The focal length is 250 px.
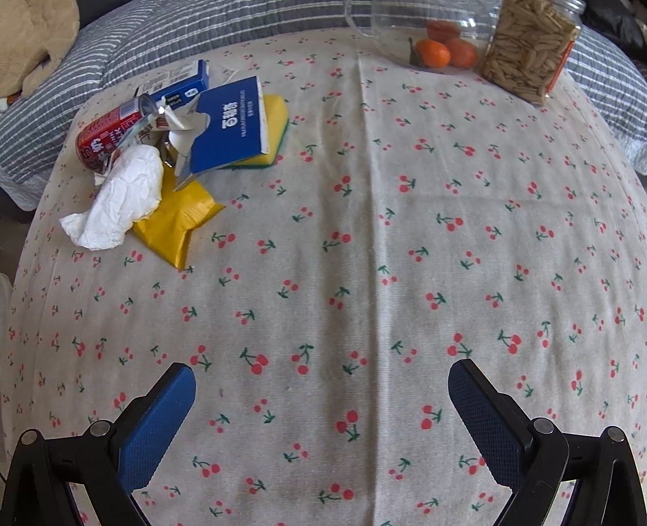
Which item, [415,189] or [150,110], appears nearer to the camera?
[415,189]

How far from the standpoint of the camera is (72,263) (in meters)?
0.201

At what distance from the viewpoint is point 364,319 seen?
0.544 feet

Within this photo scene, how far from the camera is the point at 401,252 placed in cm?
17.8

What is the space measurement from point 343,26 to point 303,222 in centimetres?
30.3

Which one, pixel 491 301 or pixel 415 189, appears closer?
pixel 491 301

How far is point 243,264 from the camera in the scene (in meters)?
0.188

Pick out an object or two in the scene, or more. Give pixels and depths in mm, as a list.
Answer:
- yellow wrapper [178,227]: 189 mm
- torn blue carton [229,124]: 169 mm
- cherry-print tablecloth [364,283]: 173 mm
- white tissue [117,198]: 162 mm

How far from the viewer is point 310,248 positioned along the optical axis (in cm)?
18.8

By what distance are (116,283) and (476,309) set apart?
0.839ft

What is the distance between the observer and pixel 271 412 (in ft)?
0.502

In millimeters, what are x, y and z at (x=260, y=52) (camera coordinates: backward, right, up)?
(-280, -77, 263)

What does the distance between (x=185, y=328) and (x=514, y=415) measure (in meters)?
0.182

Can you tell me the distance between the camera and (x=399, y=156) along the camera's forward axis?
0.206m

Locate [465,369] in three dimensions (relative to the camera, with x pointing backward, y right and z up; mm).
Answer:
(-94, 50, -34)

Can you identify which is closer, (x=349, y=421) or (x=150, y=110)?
(x=349, y=421)

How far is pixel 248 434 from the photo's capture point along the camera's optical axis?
14.9cm

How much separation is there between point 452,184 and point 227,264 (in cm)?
16.7
